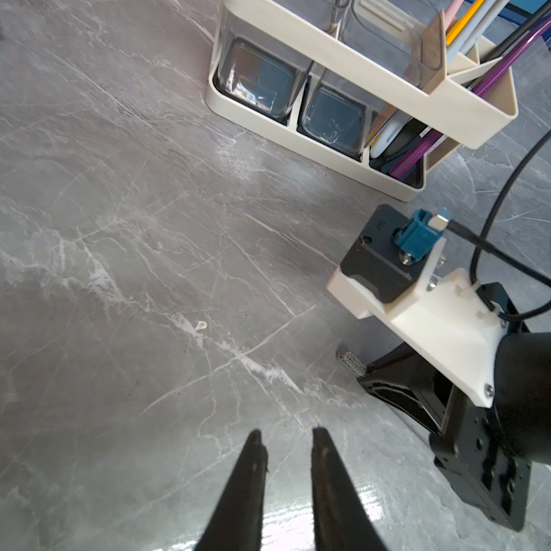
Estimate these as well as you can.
Projected onto the approach axis, the distance from the fingertips to the white holder at 442,320 comes to 6.0 centimeters.
I need to move sideways to line up with the white holder at 442,320, and the move is 7.3 centimeters right.
